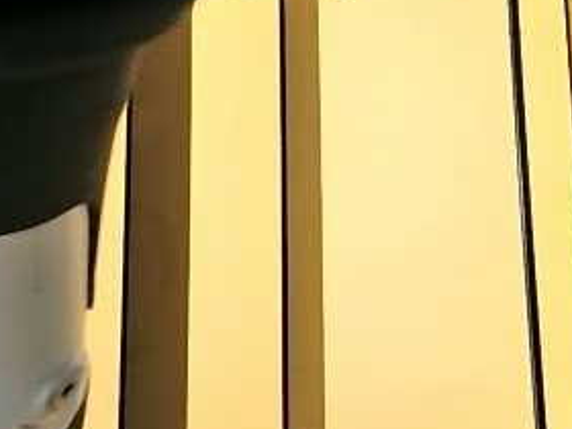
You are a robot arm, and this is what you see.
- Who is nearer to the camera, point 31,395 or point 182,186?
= point 31,395
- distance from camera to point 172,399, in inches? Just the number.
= 33.3
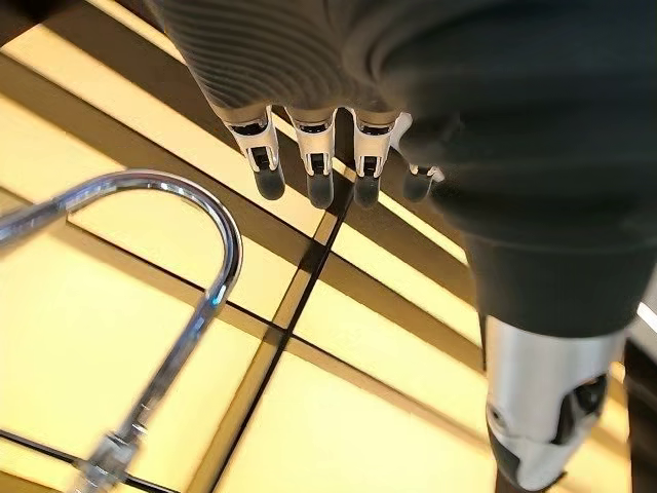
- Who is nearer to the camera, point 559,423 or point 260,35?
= point 260,35
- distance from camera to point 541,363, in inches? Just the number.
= 3.4
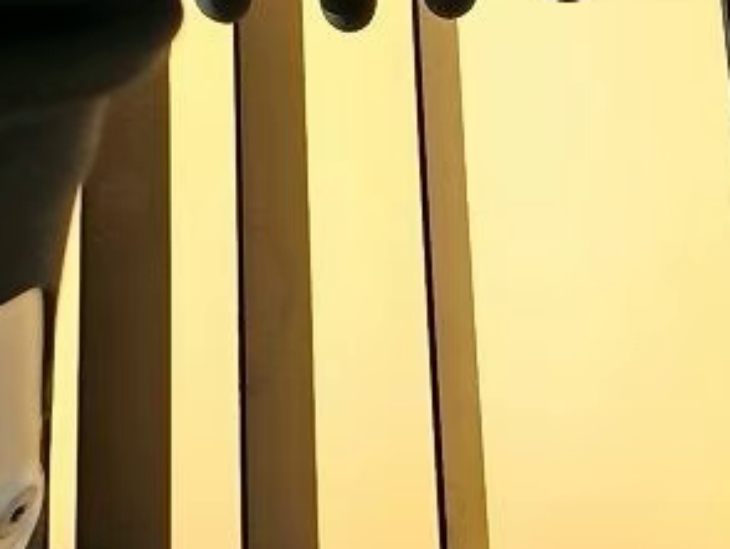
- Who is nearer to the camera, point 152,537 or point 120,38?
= point 120,38
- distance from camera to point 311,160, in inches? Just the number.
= 33.6
